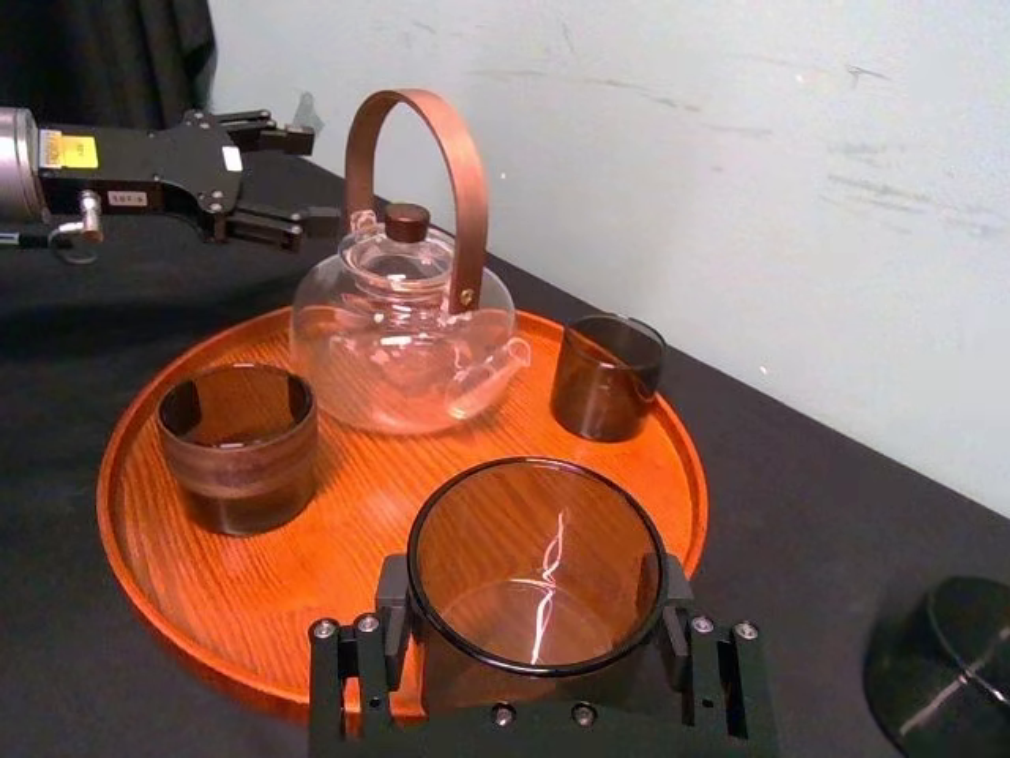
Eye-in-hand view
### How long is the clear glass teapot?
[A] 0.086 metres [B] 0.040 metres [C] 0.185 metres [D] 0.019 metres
[C]

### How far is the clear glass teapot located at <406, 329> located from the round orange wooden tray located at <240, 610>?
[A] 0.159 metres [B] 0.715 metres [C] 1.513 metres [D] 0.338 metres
[A]

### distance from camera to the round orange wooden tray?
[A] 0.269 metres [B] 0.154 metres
[A]

